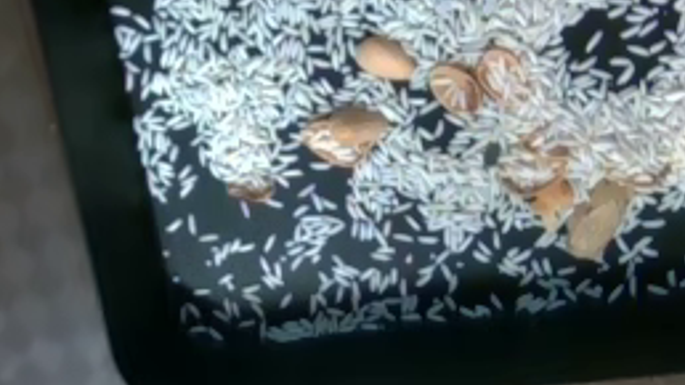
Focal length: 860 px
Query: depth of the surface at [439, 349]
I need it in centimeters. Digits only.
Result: 28.6
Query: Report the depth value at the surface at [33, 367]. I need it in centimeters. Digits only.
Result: 30.6
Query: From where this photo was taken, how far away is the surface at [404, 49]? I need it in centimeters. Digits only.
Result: 27.5
